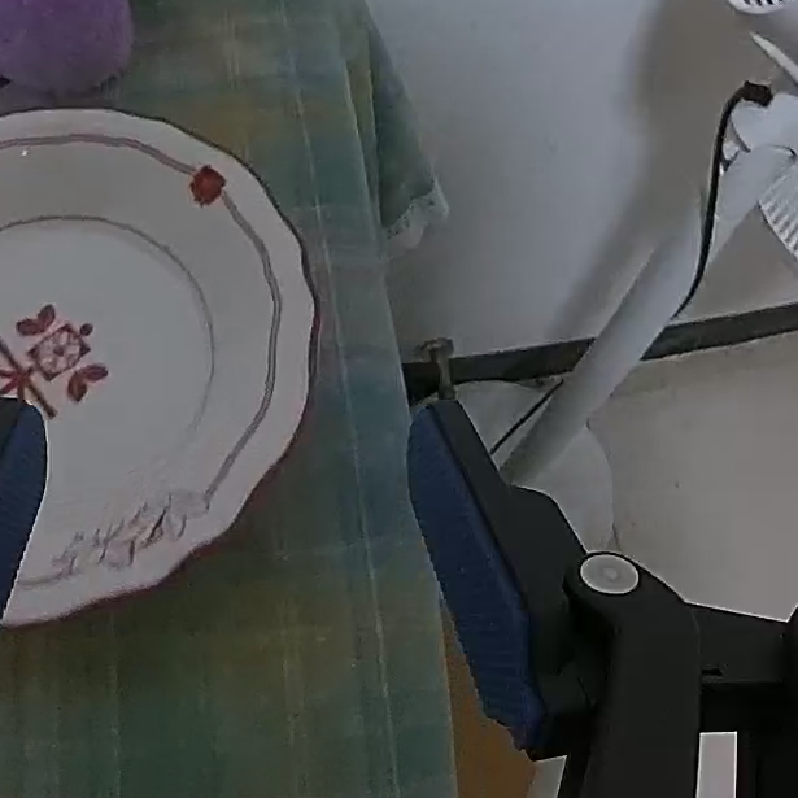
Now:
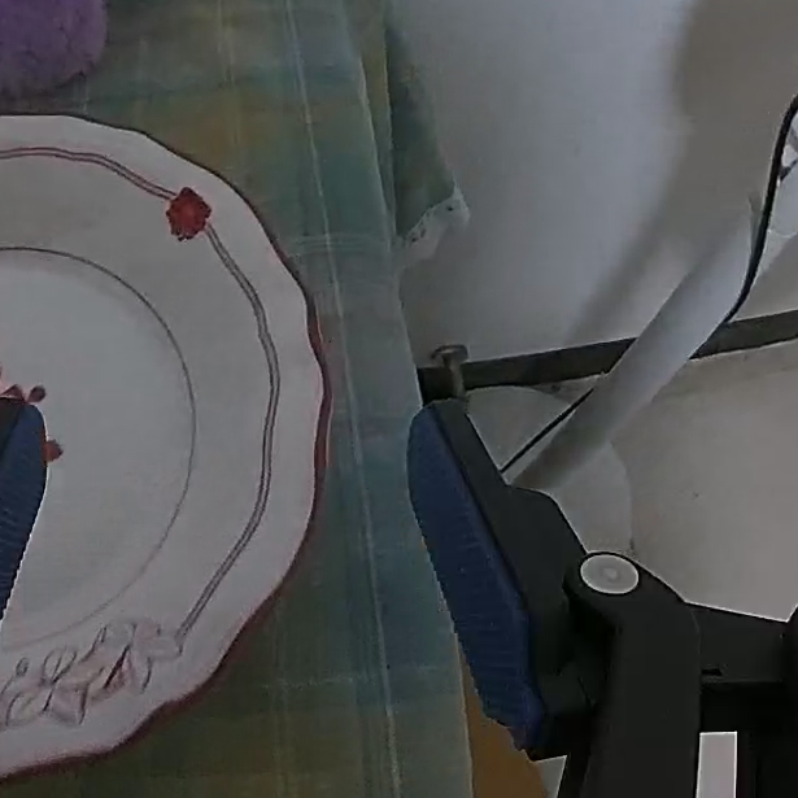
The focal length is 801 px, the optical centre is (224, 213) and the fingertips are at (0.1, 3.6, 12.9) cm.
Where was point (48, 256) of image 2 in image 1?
[92, 222]
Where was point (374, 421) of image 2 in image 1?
[356, 348]
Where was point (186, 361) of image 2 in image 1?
[206, 298]
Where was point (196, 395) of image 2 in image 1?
[214, 323]
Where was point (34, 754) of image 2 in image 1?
[94, 593]
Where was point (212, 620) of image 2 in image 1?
[232, 483]
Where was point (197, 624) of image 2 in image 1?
[220, 487]
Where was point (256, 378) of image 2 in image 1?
[262, 308]
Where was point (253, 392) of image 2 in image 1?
[260, 319]
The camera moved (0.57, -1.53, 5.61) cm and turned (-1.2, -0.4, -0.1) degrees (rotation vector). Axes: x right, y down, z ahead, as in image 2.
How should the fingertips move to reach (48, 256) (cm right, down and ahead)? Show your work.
Match in image 1: (92, 222)
Lens distortion: small
With the camera's turn undone = (92, 222) rotated by (1.2, 0.4, 0.1) degrees = (98, 205)
Shift in y = 205 − 256 = -51 px
Pixels from centre = 205 − 213 = -8 px
Depth = (focal length × move down − pixels from centre × move ahead) ÷ shift = (801 × (-1.53) − (-8) × 5.61) ÷ (-51) = (-1225.53 − (-44.88)) ÷ (-51) = -1180.65 ÷ (-51) = 23.2 cm
Right of the camera = (x − centre x) × depth ÷ focal length = (48 − 224) × 23.2 ÷ 801 = -5.1 cm
Down from the camera = (y − centre y) × depth ÷ focal length = (256 − 213) × 23.2 ÷ 801 = 1.2 cm
From the fingertips = (right, down, depth) − fingertips = (-5.1, 1.2, 23.2) − (0.1, 3.6, 12.9) = (-5.2, -2.4, 10.3) cm
Between the fingers? no
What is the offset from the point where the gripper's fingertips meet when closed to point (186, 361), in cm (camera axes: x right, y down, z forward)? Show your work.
Match in image 1: (206, 298)
Lens distortion: small
With the camera's turn undone = (206, 298) rotated by (1.2, 0.4, 0.1) degrees = (211, 281)
Shift in y = 281 − 361 = -80 px
Pixels from centre = 281 − 213 = 68 px
Depth = (focal length × move down − pixels from centre × move ahead) ÷ shift = (801 × (-1.53) − 68 × 5.61) ÷ (-80) = (-1225.53 − 381.48) ÷ (-80) = -1607.01 ÷ (-80) = 20.1 cm
Right of the camera = (x − centre x) × depth ÷ focal length = (186 − 224) × 20.1 ÷ 801 = -1.0 cm
Down from the camera = (y − centre y) × depth ÷ focal length = (361 − 213) × 20.1 ÷ 801 = 3.7 cm
From the fingertips = (right, down, depth) − fingertips = (-1.0, 3.7, 20.1) − (0.1, 3.6, 12.9) = (-1.1, 0.1, 7.2) cm
Between the fingers? no
